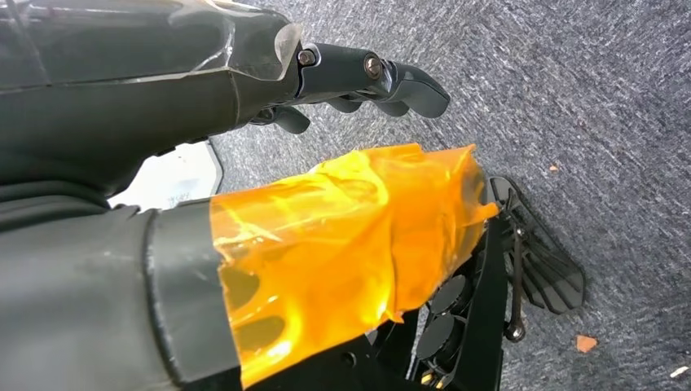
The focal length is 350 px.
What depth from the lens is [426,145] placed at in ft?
1.888

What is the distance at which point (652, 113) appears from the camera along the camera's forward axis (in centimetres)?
36.9

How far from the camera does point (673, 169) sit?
36.2 centimetres
